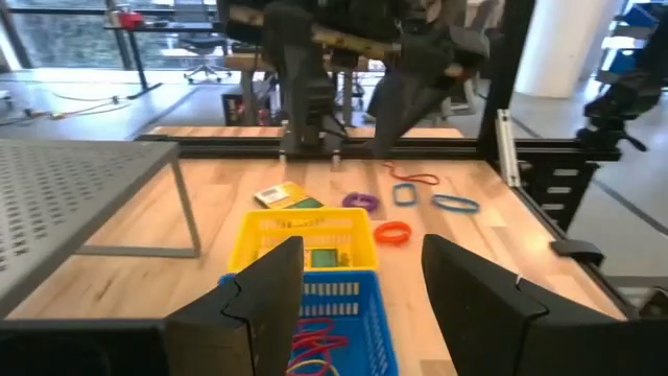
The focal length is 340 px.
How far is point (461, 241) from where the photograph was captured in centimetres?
46.7

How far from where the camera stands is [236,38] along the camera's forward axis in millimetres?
236

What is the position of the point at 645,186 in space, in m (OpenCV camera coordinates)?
(2.150, -0.032, 2.322)

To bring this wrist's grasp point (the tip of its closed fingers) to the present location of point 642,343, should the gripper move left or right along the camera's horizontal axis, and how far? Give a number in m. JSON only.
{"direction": "right", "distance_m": 0.026}

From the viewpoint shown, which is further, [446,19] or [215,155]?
[215,155]

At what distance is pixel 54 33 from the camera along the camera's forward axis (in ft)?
13.754

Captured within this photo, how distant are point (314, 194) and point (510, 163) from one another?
36.3cm

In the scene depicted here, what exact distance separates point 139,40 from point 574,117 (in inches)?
195.94

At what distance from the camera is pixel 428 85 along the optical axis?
24.4cm

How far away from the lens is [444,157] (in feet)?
2.288

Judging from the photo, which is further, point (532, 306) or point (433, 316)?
point (433, 316)

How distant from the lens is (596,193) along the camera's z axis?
2235 mm

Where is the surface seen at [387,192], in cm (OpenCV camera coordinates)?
(8.8, 0.3, 58.1)

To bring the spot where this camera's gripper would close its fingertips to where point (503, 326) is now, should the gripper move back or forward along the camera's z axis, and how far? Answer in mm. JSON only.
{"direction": "back", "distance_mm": 45}

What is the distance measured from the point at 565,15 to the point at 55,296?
14.721ft

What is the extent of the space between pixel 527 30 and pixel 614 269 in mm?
1609

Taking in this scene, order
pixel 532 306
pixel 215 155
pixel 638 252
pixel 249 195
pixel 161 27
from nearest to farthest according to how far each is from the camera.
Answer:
pixel 532 306 < pixel 249 195 < pixel 215 155 < pixel 638 252 < pixel 161 27

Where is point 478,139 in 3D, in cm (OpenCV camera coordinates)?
(29.2, -10.6, 69.1)

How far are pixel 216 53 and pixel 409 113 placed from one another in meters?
4.479

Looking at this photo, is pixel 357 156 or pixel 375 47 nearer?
pixel 375 47

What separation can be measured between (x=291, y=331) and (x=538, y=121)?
148.63 inches

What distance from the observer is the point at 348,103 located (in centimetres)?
205.2

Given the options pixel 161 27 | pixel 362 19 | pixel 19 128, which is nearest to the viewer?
pixel 362 19

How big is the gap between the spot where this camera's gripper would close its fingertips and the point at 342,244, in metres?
0.332

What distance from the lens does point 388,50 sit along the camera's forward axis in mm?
233

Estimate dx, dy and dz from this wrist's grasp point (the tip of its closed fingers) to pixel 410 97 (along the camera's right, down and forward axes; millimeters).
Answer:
(40, -81, 116)

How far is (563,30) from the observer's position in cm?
349.1
